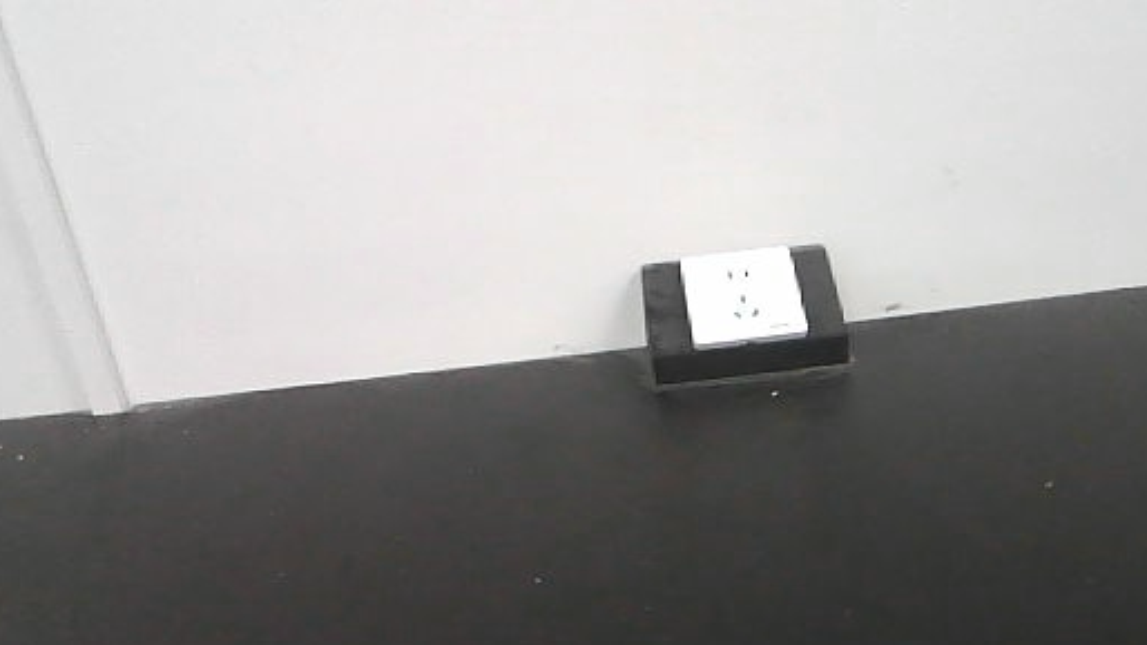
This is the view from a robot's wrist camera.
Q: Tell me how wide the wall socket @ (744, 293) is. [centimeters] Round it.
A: Approximately 9 cm.
